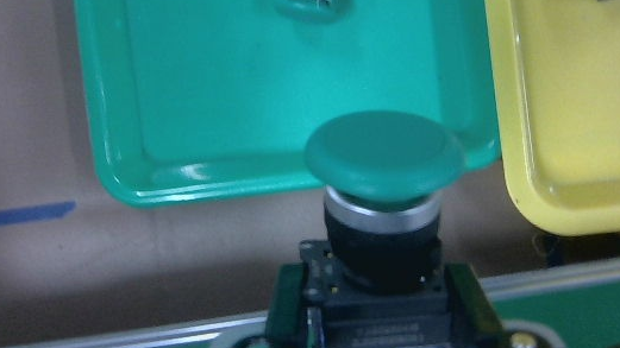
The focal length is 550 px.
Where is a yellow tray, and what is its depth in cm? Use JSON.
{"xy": [605, 81], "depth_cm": 34.3}
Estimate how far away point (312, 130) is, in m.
0.352
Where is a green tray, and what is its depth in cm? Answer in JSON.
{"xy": [210, 87], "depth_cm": 35.4}
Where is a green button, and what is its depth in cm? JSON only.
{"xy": [384, 157], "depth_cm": 13.7}
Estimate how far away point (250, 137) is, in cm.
35.3
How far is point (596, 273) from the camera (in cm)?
28.4
